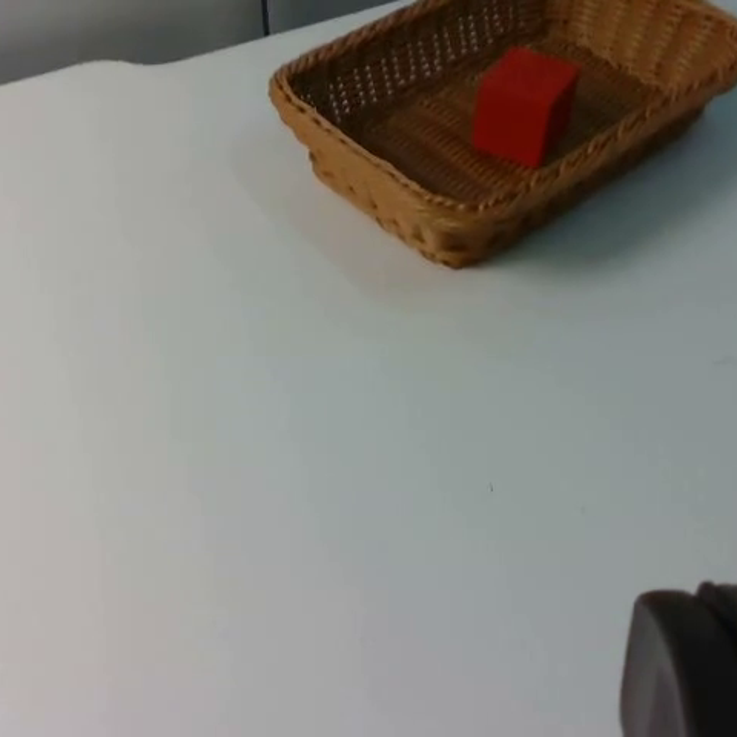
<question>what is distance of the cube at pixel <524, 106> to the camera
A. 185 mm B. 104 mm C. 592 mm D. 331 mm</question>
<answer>C.</answer>
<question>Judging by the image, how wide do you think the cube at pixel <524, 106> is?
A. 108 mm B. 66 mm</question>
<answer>B.</answer>
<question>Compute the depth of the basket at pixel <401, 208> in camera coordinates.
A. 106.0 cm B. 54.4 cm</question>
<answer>B.</answer>
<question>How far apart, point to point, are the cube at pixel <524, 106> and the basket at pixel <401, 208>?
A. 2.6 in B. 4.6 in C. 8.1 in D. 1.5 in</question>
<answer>B.</answer>
